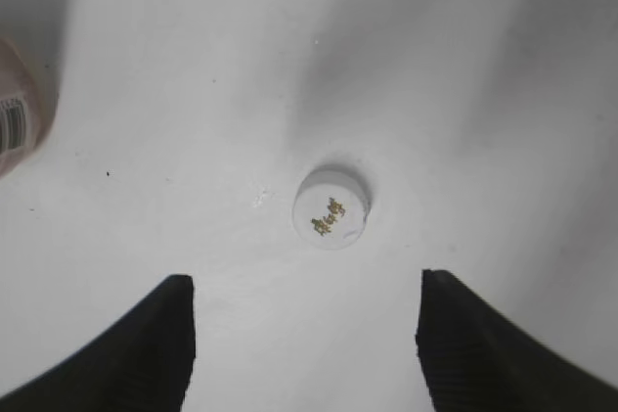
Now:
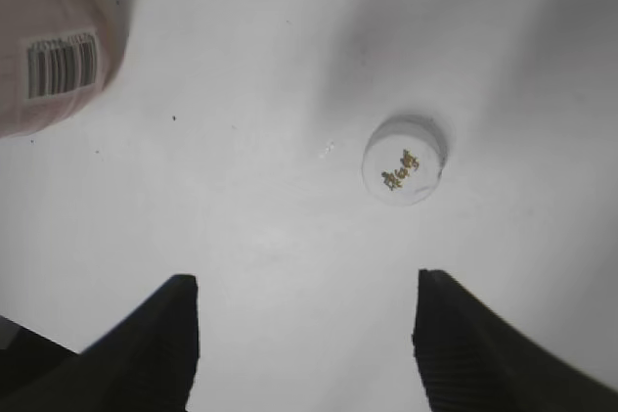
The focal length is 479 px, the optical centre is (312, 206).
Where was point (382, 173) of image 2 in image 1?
[312, 220]
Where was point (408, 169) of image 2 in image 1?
[335, 215]
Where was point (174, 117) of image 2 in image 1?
[108, 173]
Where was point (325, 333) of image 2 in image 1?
[270, 376]
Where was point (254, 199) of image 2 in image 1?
[192, 248]
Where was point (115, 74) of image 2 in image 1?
[47, 134]
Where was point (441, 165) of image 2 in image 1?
[366, 210]
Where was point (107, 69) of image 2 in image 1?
[37, 130]
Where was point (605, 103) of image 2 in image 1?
[506, 149]
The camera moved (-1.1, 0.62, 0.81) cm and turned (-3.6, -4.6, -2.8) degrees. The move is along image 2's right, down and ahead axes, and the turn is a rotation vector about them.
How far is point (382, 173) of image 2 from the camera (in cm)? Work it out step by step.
In image 1: (312, 220)
Lens distortion: small
Corrected for the turn = (312, 220) rotated by (3.6, 4.6, 2.8) degrees = (351, 191)
Shift in x = 351 − 382 = -31 px
Pixels from centre = 351 − 312 = 39 px
Depth = (focal length × move right − pixels from centre × move ahead) / shift = (479 × (-1.1) − 39 × 0.81) / (-31) = (-526.9 − 31.59) / (-31) = -558.49 / (-31) = 18.0 cm
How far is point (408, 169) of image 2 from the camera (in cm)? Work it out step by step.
In image 1: (335, 215)
Lens distortion: small
Corrected for the turn = (335, 215) rotated by (3.6, 4.6, 2.8) degrees = (374, 187)
Shift in x = 374 − 408 = -34 px
Pixels from centre = 374 − 312 = 62 px
Depth = (focal length × move right − pixels from centre × move ahead) / shift = (479 × (-1.1) − 62 × 0.81) / (-34) = (-526.9 − 50.22) / (-34) = -577.12 / (-34) = 17.0 cm
